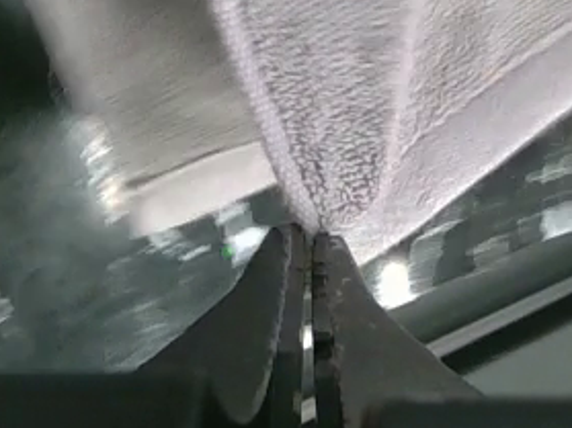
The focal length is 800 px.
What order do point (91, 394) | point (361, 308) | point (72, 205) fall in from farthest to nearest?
point (72, 205), point (361, 308), point (91, 394)

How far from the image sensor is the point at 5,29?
0.554ft

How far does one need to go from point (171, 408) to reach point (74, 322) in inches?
7.00

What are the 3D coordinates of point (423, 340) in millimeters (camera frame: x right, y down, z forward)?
(46, 42, 268)

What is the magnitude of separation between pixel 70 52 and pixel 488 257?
0.153 meters

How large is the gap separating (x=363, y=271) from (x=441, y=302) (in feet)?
0.120

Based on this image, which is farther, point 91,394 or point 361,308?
point 361,308

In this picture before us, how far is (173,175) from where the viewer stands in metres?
0.200

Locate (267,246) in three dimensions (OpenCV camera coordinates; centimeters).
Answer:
(-0.3, 0.5, 13.4)

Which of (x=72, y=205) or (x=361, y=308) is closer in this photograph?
(x=361, y=308)

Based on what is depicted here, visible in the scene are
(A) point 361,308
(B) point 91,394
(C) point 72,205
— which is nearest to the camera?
(B) point 91,394

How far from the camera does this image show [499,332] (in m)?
0.284

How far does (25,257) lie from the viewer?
0.633ft

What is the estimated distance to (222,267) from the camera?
219 mm

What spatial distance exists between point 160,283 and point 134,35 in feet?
0.219

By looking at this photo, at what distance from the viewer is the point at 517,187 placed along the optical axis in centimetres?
25.7

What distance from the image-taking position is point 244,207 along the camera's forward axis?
0.214m

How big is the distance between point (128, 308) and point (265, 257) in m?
0.093

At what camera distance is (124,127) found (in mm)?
190

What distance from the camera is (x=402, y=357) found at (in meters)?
0.088

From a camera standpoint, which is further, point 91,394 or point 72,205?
point 72,205

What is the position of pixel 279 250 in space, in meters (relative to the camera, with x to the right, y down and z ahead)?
(-0.001, 0.006, 0.131)
